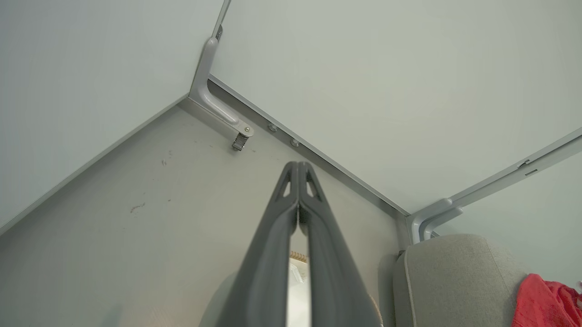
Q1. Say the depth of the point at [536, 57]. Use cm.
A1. 46.2 centimeters.

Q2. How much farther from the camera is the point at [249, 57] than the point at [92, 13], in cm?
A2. The point at [249, 57] is farther by 39.1 centimeters.

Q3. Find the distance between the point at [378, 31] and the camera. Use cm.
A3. It's roughly 50.2 centimeters from the lens.

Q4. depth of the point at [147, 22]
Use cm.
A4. That's 28.4 centimeters.

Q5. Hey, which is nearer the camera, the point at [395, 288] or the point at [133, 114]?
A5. That's the point at [133, 114].

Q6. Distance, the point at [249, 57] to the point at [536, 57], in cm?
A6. Somewhere around 67.1 centimeters.

